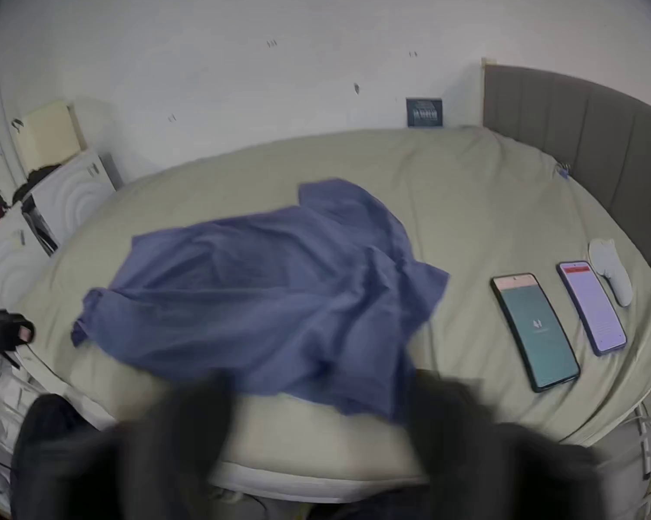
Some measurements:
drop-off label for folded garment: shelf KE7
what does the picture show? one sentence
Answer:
A wide-angle view of a bed with a rumpled blue piece of clothing in the middle and two phones off to the right, with dark gripper parts in the foreground.
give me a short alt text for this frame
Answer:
Crumpled blue garment on a bed
Give me the depth of the bed at <489, 186>.
Answer:
0.448m
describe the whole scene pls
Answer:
A crumpled blue garment lies on a bed with a pale fitted sheet and a grey padded headboard. Two phones with lit screens and a white handheld object sit on the right side of the bed. Dark, blurry gripper parts show along the bottom edge, and a white wall is behind.
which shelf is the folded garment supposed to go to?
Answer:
Shelf KE7
